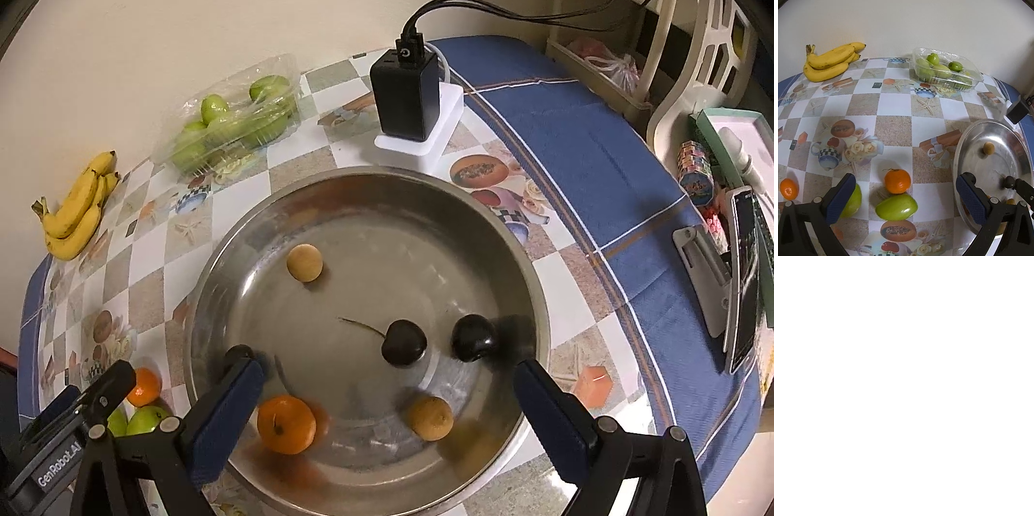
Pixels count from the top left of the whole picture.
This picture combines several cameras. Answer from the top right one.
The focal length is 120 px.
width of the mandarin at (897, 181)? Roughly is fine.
4cm
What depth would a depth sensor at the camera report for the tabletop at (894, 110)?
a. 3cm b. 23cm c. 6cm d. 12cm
b
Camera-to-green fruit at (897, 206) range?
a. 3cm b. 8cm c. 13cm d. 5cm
c
